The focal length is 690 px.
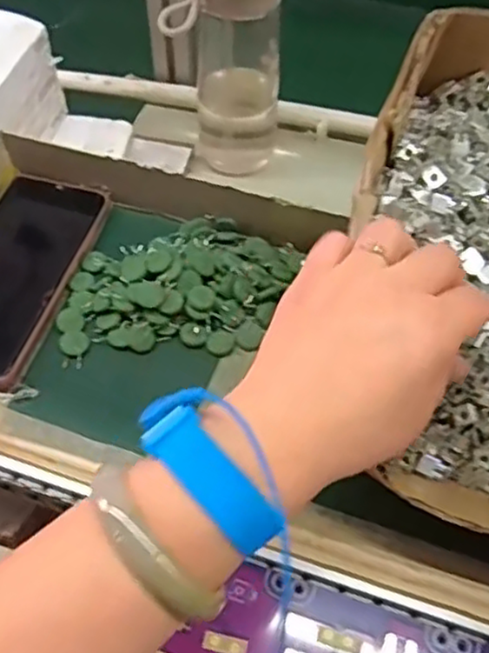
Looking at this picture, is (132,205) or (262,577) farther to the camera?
(132,205)

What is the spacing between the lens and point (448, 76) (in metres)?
0.43

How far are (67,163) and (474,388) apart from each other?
31.9 cm

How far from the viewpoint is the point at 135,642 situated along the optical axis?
244mm

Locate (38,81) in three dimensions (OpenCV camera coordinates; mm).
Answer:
(-174, -206, 579)

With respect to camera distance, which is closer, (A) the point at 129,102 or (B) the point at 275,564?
(B) the point at 275,564

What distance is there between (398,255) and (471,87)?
0.17m

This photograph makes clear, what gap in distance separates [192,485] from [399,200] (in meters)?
0.21

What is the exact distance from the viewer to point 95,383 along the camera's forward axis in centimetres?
42.1

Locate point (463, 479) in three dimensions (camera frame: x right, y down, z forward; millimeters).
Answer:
(113, 79, 365)

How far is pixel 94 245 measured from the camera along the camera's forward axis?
483mm

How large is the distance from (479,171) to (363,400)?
0.21 m

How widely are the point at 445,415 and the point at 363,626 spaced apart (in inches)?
4.57

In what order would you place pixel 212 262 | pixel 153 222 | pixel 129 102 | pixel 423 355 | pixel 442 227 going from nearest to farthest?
pixel 423 355 < pixel 442 227 < pixel 212 262 < pixel 153 222 < pixel 129 102

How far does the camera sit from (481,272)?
1.260 feet

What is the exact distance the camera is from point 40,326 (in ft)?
1.41

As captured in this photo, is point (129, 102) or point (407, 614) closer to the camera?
point (407, 614)

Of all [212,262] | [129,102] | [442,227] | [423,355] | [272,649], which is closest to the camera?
[423,355]

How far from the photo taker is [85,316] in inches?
17.39

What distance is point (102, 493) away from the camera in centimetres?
25.7

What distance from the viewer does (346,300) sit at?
0.29 m

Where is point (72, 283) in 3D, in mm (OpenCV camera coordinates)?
(-114, -29, 455)
